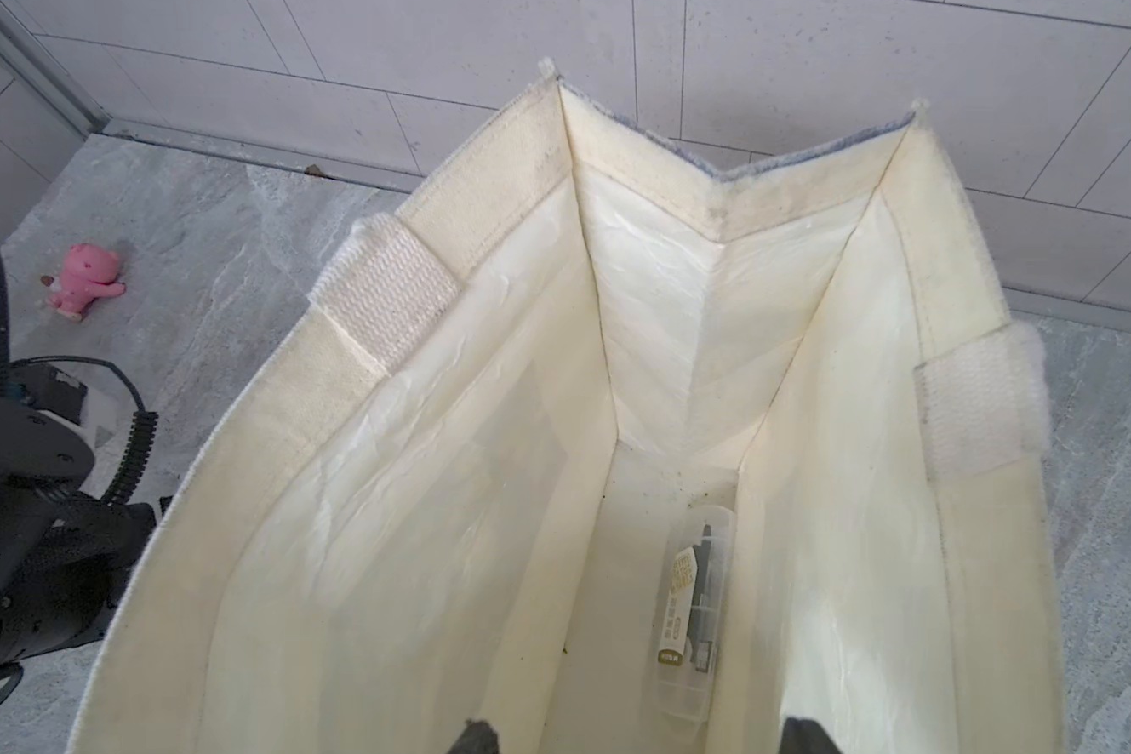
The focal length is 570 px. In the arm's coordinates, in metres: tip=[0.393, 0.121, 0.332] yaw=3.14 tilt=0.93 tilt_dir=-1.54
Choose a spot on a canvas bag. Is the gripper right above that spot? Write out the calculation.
Canvas bag: pixel (618, 334)
Where the gripper would land: (663, 735)
Gap right in the image ≈ -0.021 m
Gap up in the image ≈ 0.177 m
Image right, in the arm's axes = (cos(yaw), sin(yaw)) = (cos(3.14), sin(3.14)) = (-1.000, 0.002)
Image up, in the arm's axes = (-sin(yaw), cos(yaw)) = (-0.002, -1.000)
Move = gap right · image right + gap up · image up = -0.021 · (-1.000, 0.002) + 0.177 · (-0.002, -1.000) = (0.021, -0.177) m
Goal = tip + move = (0.393, 0.121) + (0.021, -0.177) = (0.414, -0.056) m
Distance to move = √(0.021² + (-0.177)²) = 0.178 m
Lined up (within 0.02 m)? 0.178 ≥ 0.02, so no
